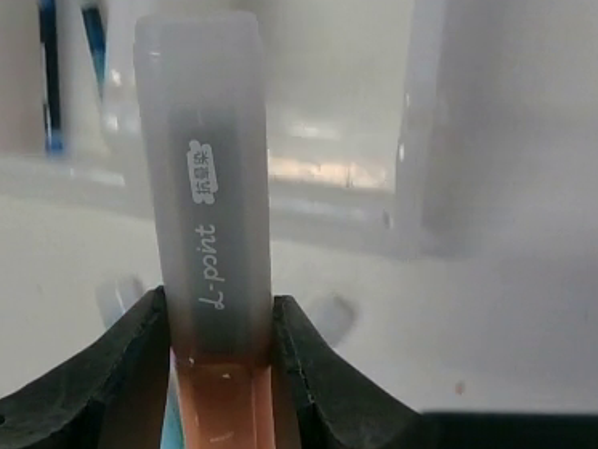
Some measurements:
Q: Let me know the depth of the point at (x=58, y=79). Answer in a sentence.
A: I'd say 13.4 inches.
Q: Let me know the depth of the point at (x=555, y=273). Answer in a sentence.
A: I'd say 11.0 inches.
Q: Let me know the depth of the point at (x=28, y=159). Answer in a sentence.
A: I'd say 12.1 inches.
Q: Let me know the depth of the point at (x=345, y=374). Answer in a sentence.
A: I'd say 3.8 inches.
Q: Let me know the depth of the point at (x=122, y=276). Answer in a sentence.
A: I'd say 13.5 inches.
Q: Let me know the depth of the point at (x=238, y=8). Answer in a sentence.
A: I'd say 12.2 inches.
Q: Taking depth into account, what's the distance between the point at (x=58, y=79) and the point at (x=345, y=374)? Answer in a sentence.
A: I'd say 11.8 inches.
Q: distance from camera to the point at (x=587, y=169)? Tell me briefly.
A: 10.8 inches, roughly.
